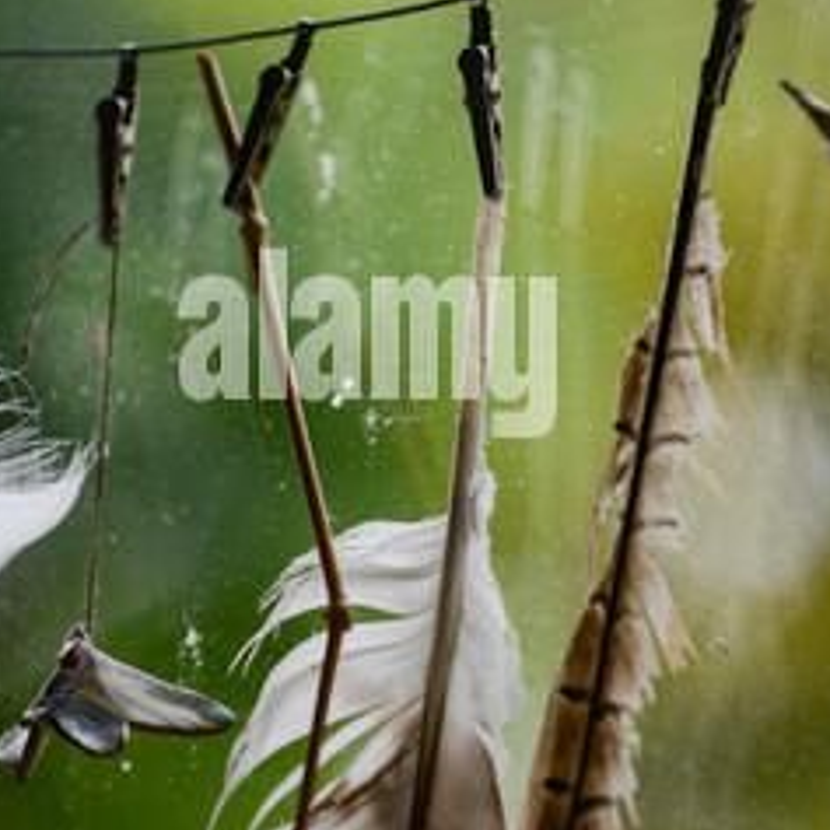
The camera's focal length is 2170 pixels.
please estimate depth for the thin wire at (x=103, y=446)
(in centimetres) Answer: 38.9
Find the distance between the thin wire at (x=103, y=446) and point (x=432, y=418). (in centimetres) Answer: 5.9
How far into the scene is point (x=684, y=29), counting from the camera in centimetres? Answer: 38.7
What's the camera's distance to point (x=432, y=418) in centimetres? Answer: 38.8
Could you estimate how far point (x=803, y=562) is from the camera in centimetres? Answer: 38.3
